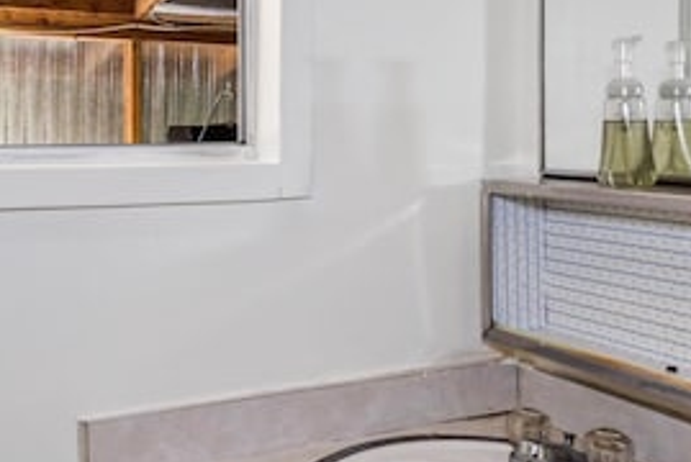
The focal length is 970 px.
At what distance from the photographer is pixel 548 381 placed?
66.5 inches

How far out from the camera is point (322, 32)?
5.00ft

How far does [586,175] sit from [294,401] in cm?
60

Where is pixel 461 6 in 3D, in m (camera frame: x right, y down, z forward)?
(0.19, -0.38, 1.68)

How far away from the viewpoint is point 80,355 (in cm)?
135

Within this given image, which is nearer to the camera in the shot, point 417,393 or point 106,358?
point 106,358

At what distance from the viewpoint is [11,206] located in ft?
4.18

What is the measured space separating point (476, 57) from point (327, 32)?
0.31m

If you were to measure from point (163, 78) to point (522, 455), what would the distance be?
0.78 meters

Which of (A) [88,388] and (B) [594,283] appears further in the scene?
(B) [594,283]

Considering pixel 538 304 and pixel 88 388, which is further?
pixel 538 304

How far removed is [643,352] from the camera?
156 centimetres

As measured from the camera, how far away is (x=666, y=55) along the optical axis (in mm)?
1488

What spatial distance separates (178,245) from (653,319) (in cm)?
73

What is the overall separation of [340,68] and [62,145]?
45 cm

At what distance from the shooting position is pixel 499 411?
5.70ft

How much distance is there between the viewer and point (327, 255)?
157 centimetres

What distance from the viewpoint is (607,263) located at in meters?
1.61

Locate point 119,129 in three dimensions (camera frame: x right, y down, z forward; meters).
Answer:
(-0.35, -0.16, 1.48)

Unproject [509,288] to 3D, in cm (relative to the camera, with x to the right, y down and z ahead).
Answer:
(28, 10, 172)

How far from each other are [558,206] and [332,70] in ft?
1.48
